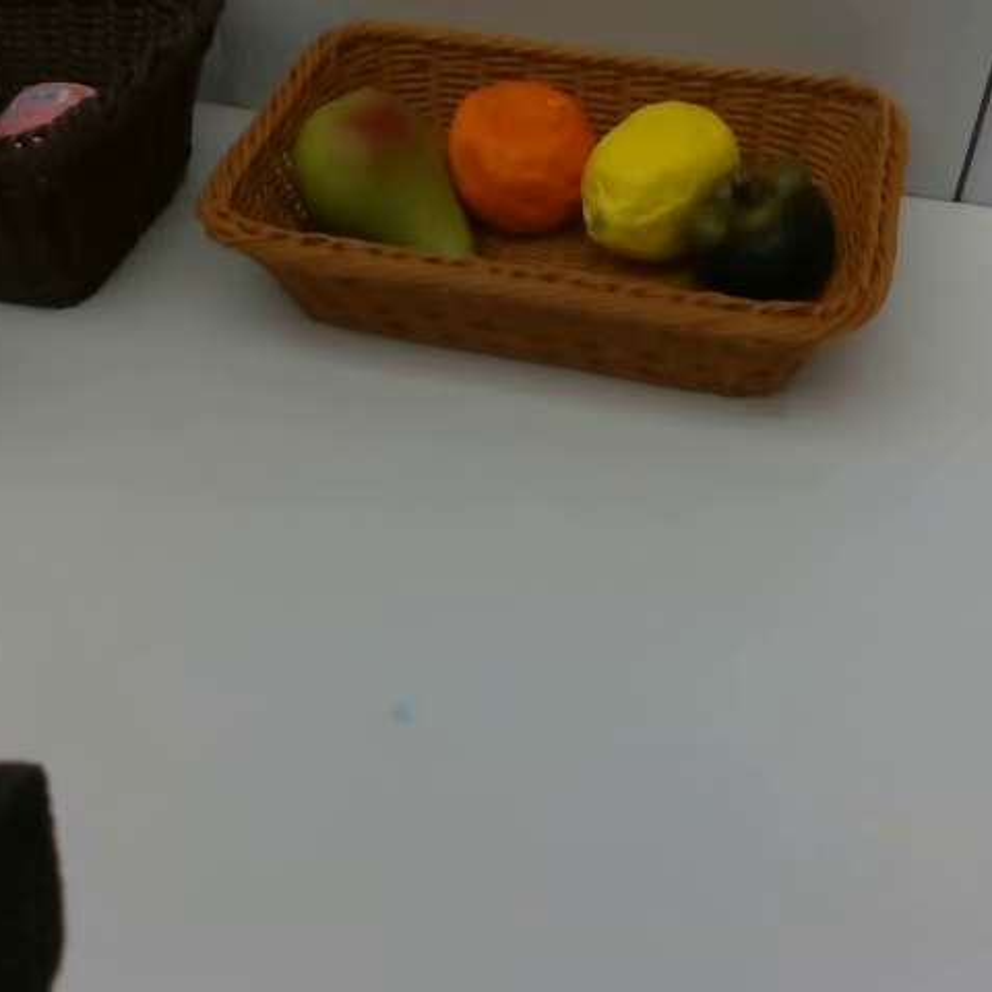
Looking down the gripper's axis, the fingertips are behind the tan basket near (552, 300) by 39.4 cm.
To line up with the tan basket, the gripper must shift right.
